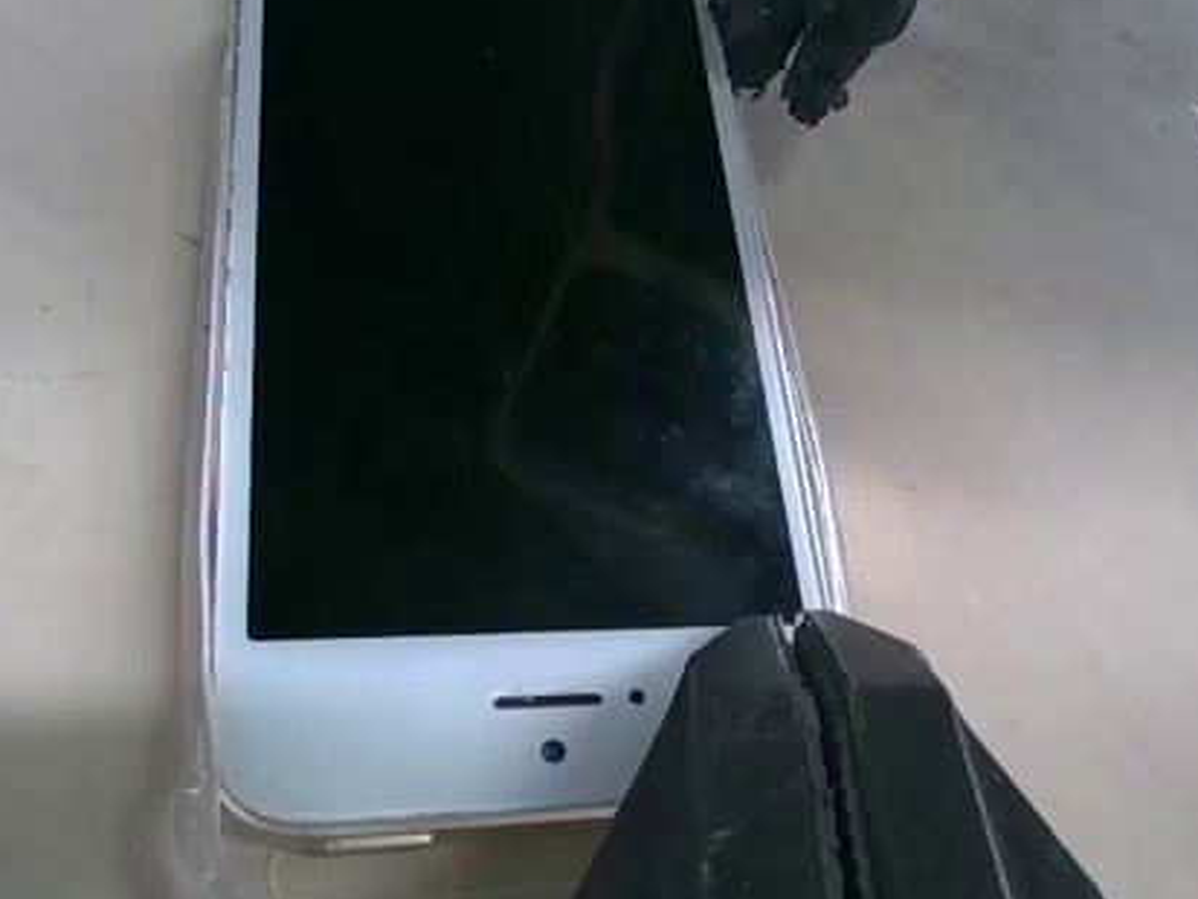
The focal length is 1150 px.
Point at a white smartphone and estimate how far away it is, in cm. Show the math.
Position in the image: (520, 465)
Edge pixels: (227, 368), (784, 368)
Span in pixels = 784 - 227 = 557 px
True span ~ 5.5 cm
Distance = focal length * true span / span in pixels = 1150 * 5.5 / 557 = 11.4 cm
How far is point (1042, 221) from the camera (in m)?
0.150
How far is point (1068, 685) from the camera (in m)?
0.115
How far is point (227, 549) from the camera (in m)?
0.099
